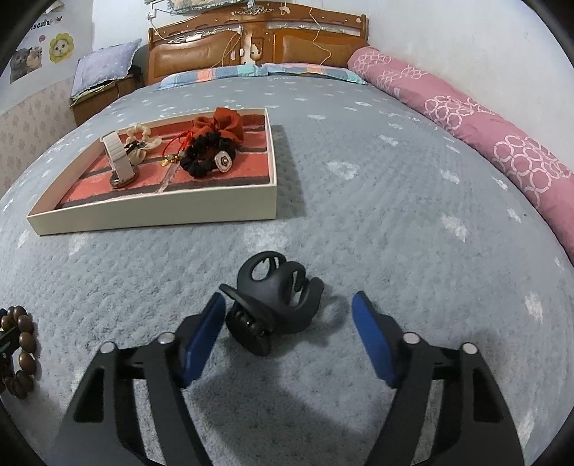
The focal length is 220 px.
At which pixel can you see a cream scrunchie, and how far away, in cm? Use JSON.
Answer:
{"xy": [144, 137], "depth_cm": 25.8}

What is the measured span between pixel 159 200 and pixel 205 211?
39 mm

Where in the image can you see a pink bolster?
(466,118)

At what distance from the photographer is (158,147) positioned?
0.929 ft

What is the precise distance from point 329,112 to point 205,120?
0.286 m

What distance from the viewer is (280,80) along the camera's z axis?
87.4 centimetres

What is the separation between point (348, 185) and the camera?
0.219 m

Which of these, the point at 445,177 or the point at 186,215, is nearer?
the point at 186,215

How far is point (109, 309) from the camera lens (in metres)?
0.112

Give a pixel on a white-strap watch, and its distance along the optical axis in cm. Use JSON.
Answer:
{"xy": [118, 161], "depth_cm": 19.0}

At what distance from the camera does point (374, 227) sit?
177 mm

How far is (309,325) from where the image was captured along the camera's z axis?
10.9cm

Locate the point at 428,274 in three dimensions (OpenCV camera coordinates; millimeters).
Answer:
(108, 30, 145)

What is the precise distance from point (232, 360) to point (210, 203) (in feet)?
0.368

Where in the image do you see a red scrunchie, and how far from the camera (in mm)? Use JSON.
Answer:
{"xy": [219, 125], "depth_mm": 260}

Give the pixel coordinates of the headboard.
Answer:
[251,39]

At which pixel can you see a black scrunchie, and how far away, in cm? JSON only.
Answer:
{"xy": [204, 158], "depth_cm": 23.1}

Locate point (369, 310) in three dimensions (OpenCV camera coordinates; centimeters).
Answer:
(3.7, 3.4, 9.1)

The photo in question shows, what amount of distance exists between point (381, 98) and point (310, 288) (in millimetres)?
958

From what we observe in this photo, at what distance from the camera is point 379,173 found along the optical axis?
242mm

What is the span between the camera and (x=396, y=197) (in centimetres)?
21.0

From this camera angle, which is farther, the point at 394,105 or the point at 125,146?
the point at 394,105

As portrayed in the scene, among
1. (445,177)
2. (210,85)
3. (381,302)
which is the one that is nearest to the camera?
(381,302)
